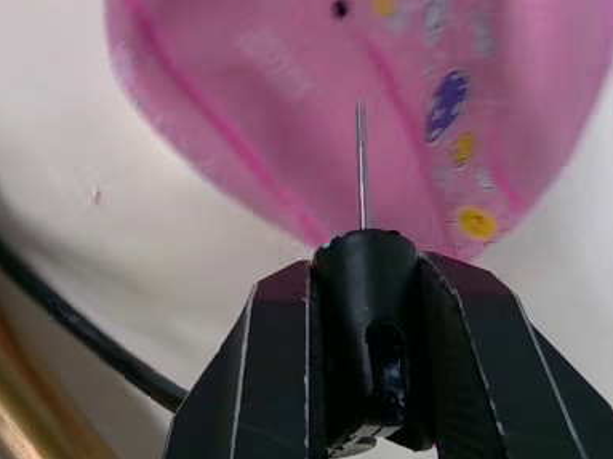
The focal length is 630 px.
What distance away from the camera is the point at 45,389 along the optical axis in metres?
0.201

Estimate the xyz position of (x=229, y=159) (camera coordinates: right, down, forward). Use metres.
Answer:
(-0.028, -0.025, 0.226)

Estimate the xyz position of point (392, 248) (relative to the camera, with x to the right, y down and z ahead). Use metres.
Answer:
(0.013, 0.003, 0.094)

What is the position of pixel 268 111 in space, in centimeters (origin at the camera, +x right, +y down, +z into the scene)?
(-1.4, -4.2, 22.4)

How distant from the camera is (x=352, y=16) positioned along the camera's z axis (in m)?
0.220

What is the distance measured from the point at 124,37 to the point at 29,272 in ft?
0.287

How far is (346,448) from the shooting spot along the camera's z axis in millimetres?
88

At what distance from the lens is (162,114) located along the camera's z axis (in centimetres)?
22.1

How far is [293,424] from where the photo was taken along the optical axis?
0.061 m

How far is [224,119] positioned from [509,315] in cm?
16.6

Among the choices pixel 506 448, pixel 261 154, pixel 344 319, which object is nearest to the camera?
pixel 506 448

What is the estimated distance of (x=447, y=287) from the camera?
0.268ft

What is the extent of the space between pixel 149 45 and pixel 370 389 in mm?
168

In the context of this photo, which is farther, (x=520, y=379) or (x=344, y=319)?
(x=344, y=319)

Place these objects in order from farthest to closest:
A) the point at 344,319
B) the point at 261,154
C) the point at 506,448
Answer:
the point at 261,154
the point at 344,319
the point at 506,448

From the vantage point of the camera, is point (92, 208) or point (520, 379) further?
point (92, 208)

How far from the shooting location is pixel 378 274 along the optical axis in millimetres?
90

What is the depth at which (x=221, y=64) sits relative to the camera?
8.63 inches

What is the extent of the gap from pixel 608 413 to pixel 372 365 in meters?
0.029

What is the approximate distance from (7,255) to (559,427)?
0.664 ft

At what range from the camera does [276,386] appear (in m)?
0.066

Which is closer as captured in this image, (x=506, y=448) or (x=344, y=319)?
(x=506, y=448)

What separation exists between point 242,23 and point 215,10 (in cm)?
1.0
